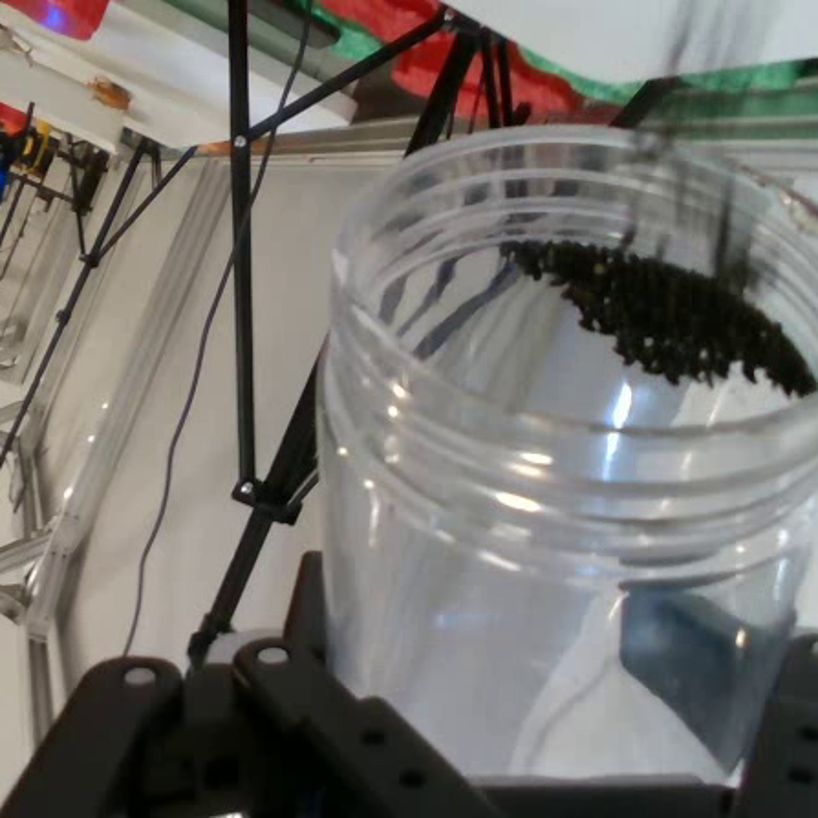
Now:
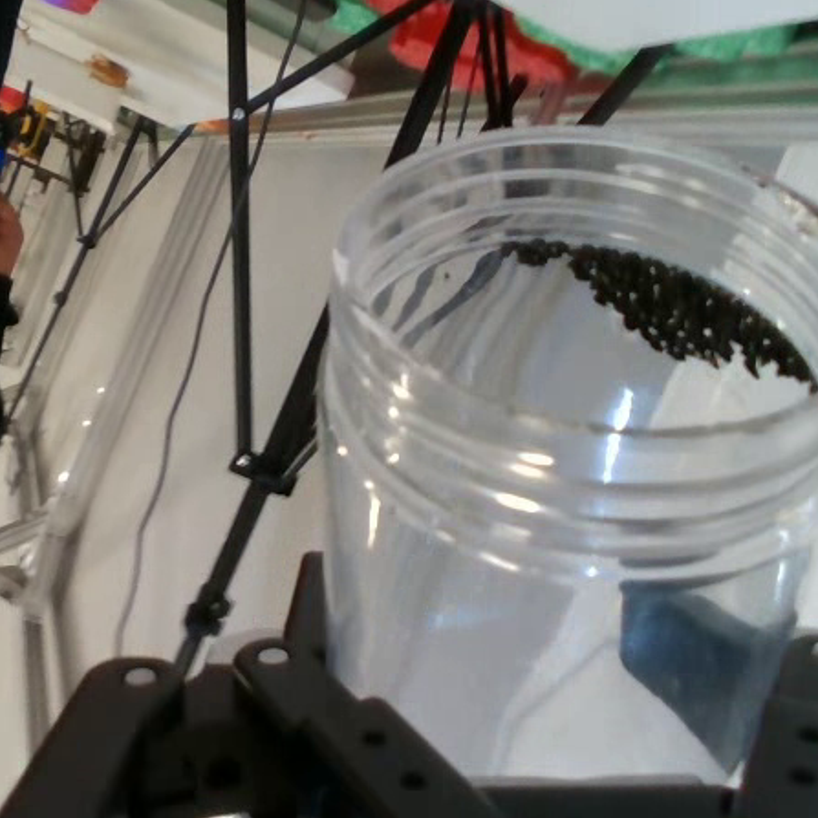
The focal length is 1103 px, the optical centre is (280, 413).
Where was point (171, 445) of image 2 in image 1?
[174, 465]
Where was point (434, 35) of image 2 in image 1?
[438, 63]
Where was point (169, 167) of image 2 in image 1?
[172, 187]
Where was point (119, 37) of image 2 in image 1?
[122, 61]
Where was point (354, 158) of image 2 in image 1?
[357, 180]
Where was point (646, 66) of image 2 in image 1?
[655, 98]
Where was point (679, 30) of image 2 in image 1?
[683, 66]
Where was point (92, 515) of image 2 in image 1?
[95, 535]
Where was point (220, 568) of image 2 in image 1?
[224, 597]
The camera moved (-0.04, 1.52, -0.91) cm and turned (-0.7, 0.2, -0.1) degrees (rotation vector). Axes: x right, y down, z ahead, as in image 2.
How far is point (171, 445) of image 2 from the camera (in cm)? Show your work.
In image 1: (174, 465)
Lens distortion: small
With the camera's turn undone = (174, 465) rotated by (0.7, -0.2, 0.1) degrees = (170, 451)
Shift in y = 451 - 445 = 6 px, too small to triangulate
Depth by eye ≈ 272.1 cm
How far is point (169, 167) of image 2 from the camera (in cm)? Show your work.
In image 1: (172, 187)
Lens distortion: small
With the camera's turn undone = (172, 187) rotated by (0.7, -0.2, 0.1) degrees = (168, 173)
Shift in y = 173 - 167 = 6 px, too small to triangulate
Depth by eye ≈ 344.4 cm
